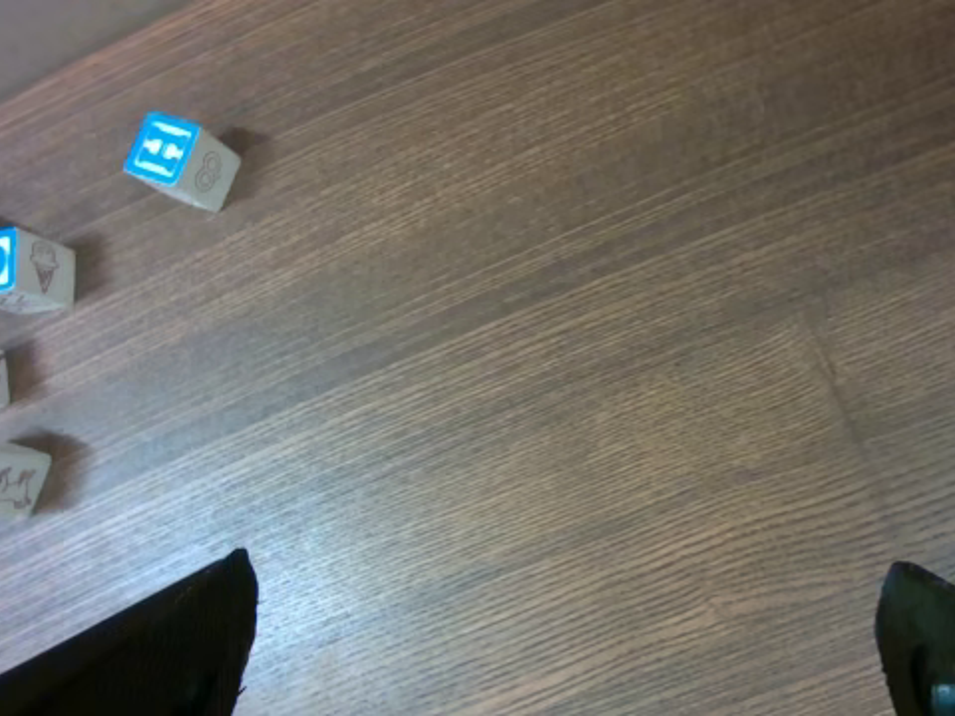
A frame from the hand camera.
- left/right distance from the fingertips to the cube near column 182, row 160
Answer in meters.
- Roughly 0.173 meters left for the cube near column 182, row 160.
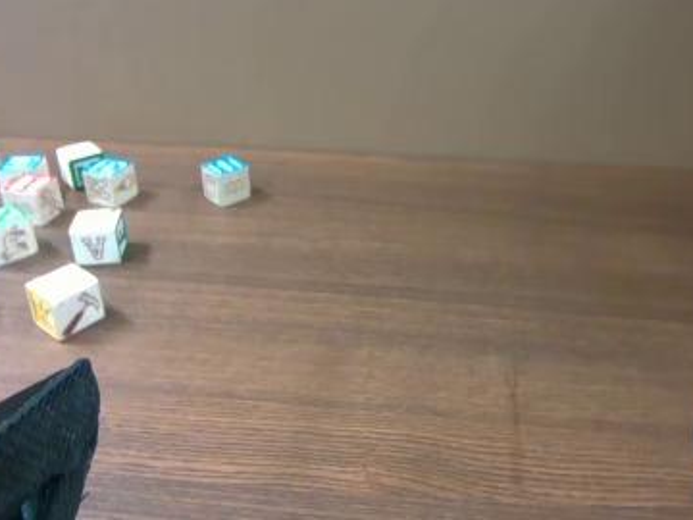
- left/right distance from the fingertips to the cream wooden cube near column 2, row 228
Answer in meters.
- Roughly 0.280 meters left for the cream wooden cube near column 2, row 228.
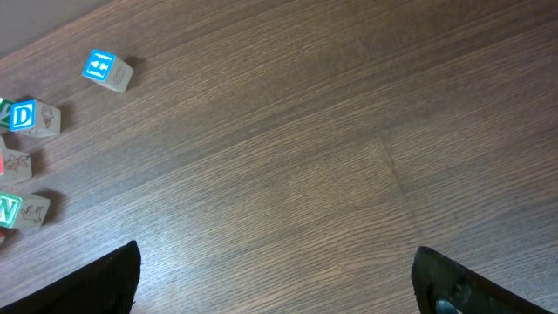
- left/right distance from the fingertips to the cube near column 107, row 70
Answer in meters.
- Roughly 0.173 meters left for the cube near column 107, row 70.
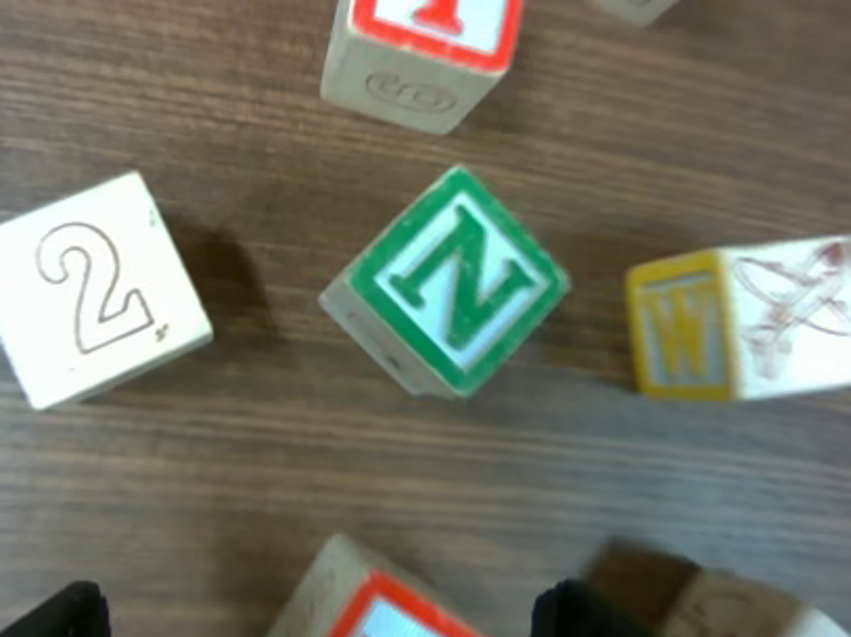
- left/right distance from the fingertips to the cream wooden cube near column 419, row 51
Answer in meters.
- Roughly 0.015 meters right for the cream wooden cube near column 419, row 51.
